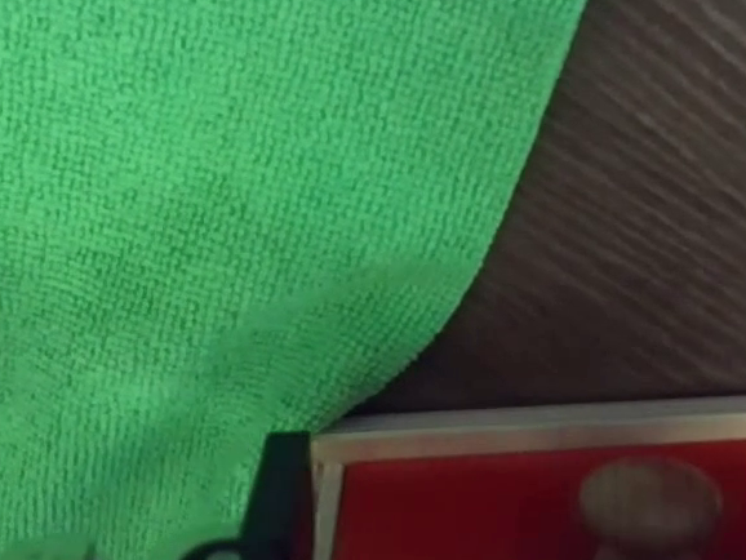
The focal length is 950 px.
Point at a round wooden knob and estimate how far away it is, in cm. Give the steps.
Pixel: (651, 512)
Edge pixels: (586, 531), (715, 531)
Apparent span = 715 - 586 = 129 px
Real span ≈ 2.3 cm
Distance from the camera = focal length · real span / apparent span = 950 · 2.3 / 129 = 16.9 cm
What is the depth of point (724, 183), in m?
0.196
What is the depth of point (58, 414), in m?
0.215
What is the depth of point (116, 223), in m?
0.199
